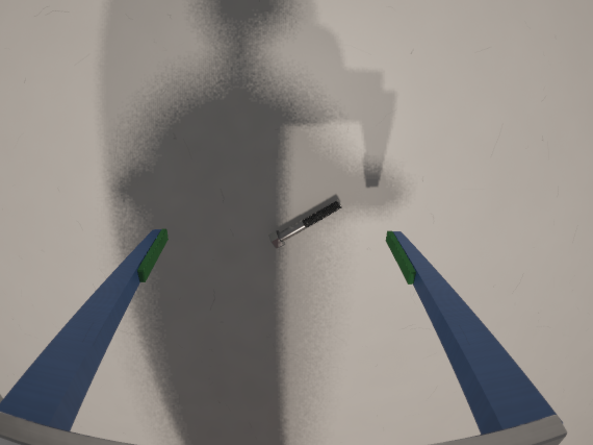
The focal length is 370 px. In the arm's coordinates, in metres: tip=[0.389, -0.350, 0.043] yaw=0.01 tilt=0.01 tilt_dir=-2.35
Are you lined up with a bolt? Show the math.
Bolt: pixel (303, 224)
Going straight down, the gripper lands at: (277, 203)
Gap right in the image ~ 0.012 m
Gap up in the image ~ -0.008 m
Image right, in the arm's axes = (cos(yaw), sin(yaw)) = (cos(0.01), sin(0.01)) = (1.000, 0.010)
Image up, in the arm's axes = (-sin(yaw), cos(yaw)) = (-0.010, 1.000)
Move = gap right * image right + gap up * image up = 0.012 * (1.000, 0.010) + (-0.008) * (-0.010, 1.000) = (0.012, -0.008) m
New position = tip + move = (0.389, -0.350) + (0.012, -0.008) = (0.401, -0.358) m
Length of the move = sqrt(0.012**2 + (-0.008)**2) = 0.014 m
Lined up (within 0.02 m)? 0.014 < 0.02, so yes
